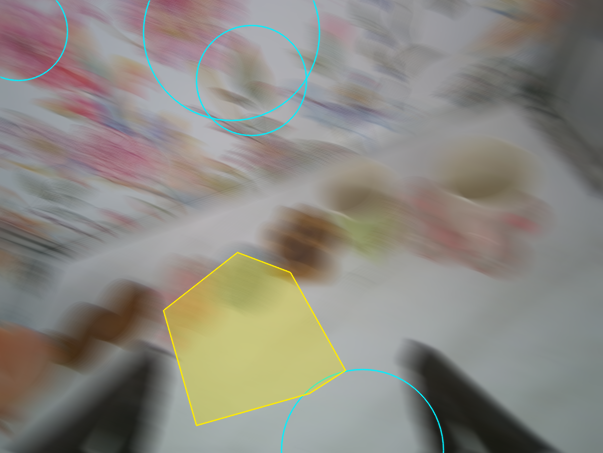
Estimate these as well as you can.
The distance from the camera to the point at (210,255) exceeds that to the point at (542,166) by 5.0 inches.
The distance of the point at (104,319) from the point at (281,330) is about 15.3 inches.
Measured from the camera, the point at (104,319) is 19.4 inches away.
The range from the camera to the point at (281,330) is 14.9 inches.
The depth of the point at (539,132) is 14.9 inches.
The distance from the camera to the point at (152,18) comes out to 12.2 inches.
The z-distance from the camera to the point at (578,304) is 11.4 inches.
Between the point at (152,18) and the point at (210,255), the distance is 14.1 inches.
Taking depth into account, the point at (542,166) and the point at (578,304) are 6.6 inches apart.
